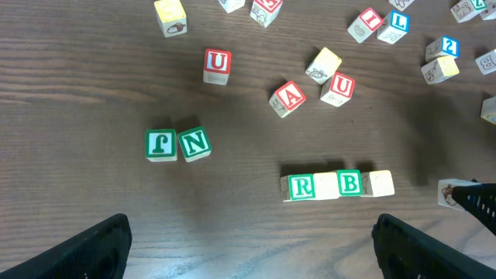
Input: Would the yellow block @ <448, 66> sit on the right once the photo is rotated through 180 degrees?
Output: No
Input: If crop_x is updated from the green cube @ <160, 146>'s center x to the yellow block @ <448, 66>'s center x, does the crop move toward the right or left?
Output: Right
